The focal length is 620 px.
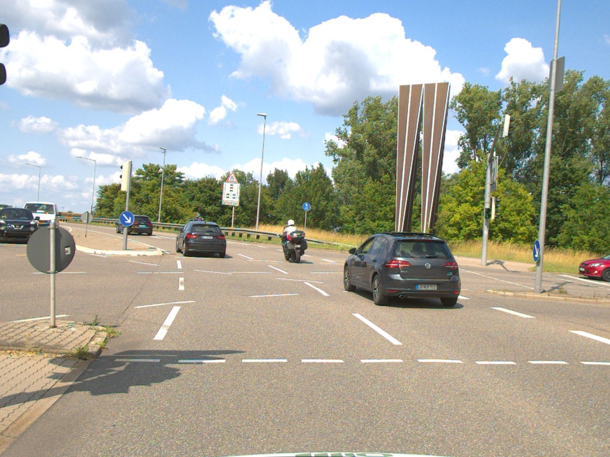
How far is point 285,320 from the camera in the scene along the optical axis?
10.2m

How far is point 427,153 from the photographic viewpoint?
4548 centimetres

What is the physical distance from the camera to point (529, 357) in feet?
25.2

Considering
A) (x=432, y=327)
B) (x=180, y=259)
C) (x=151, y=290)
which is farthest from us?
(x=180, y=259)

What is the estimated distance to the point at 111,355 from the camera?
23.6 ft

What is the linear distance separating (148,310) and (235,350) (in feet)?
11.7

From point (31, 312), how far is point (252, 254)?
18.9m

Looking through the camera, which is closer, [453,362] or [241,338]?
[453,362]

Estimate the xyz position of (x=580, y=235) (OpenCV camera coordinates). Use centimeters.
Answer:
(3101, 81, 6893)

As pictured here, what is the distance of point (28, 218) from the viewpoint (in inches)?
1147

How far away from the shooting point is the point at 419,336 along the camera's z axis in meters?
9.12

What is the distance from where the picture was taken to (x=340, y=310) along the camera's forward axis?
11.7 m

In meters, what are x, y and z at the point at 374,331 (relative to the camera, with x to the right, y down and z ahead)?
(1.07, 1.50, 9.43)

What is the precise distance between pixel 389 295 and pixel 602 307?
19.0 feet

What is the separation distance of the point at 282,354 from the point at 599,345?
4735 millimetres

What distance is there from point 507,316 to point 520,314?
0.39m

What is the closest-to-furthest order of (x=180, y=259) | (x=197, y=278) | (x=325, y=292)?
1. (x=325, y=292)
2. (x=197, y=278)
3. (x=180, y=259)

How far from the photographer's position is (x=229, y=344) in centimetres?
805

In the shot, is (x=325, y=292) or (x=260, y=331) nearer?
(x=260, y=331)

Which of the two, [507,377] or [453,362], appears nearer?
[507,377]

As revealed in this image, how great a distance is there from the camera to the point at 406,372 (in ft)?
21.9

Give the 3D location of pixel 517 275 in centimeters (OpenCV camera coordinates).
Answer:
(913, 191, 2635)

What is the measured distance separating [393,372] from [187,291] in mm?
7988
